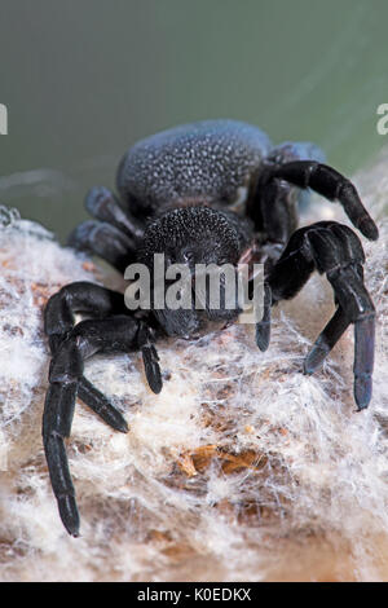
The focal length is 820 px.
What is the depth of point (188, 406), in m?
0.032
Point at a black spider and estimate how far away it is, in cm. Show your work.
Pixel: (202, 225)
Edges: (43, 419), (330, 167)
Apparent size = √((330 - 43)² + (419 - 167)²) = 382 px
Actual size ≈ 1.8 cm
Distance = focal length × actual size / apparent size = 820 × 1.8 / 382 = 3.9 cm
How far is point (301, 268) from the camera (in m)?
0.034
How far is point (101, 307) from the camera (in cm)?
3.9
